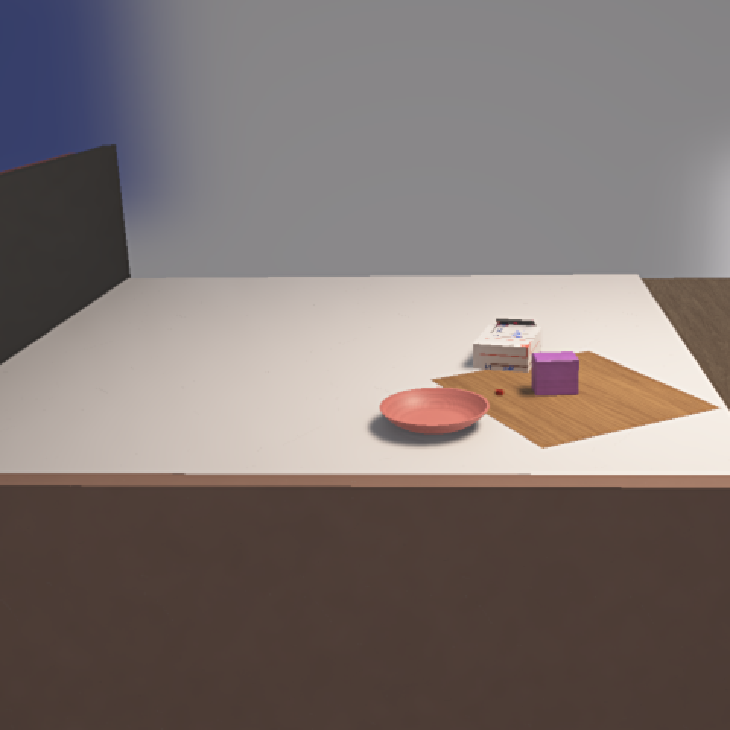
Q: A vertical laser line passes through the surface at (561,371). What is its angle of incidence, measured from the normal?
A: Approximately 90 deg.
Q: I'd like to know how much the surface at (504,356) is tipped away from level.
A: Approximately 90 deg.
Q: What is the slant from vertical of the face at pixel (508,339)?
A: Approximately 88 deg.
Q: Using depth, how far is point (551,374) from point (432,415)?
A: Approximately 16 centimeters.
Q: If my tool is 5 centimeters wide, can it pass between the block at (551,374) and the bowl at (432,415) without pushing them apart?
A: Yep.
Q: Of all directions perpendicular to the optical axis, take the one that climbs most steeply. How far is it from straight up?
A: Approximately 18 deg.
